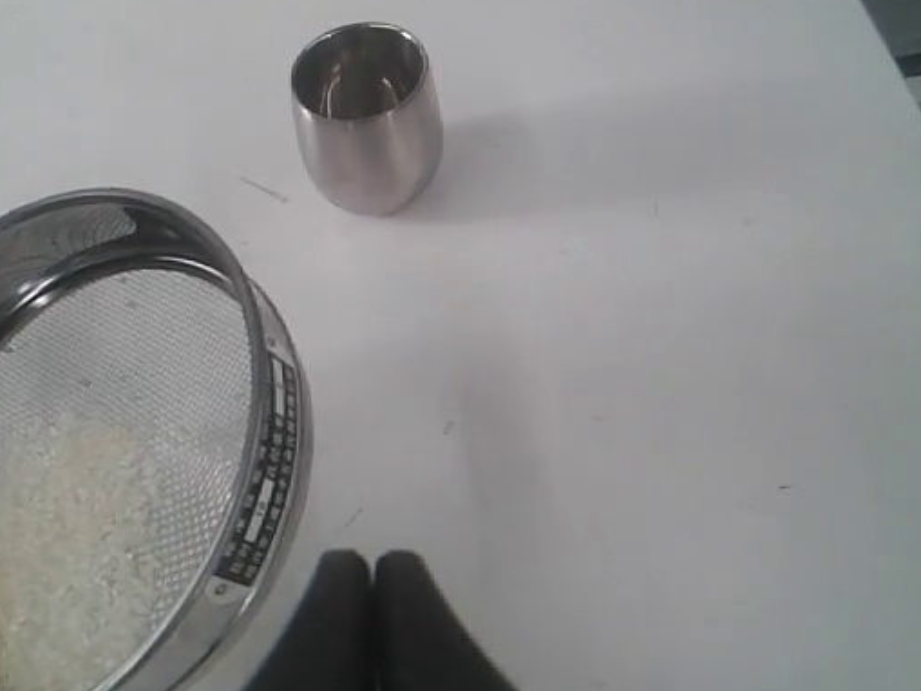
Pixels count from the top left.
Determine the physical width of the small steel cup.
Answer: about 7.1 cm
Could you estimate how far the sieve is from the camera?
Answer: about 32.1 cm
